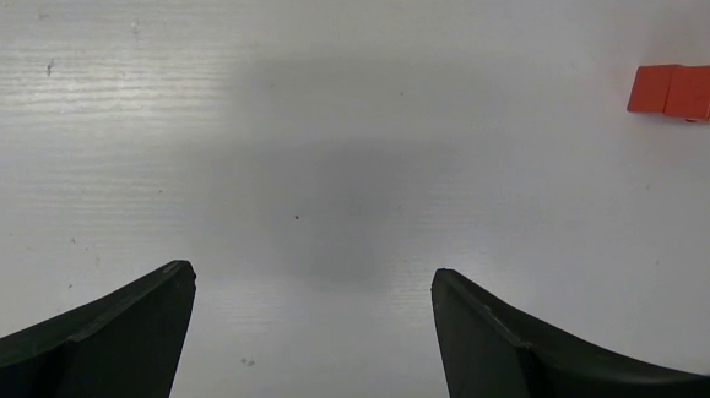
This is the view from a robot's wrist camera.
Operator: teleop check: sideways distance from claw to the red-orange block seen at x=652, y=78?
Robot: 0.212 meters right.
Operator: Depth to the red-orange block seen at x=652, y=78, please.
Robot: 0.306 meters.
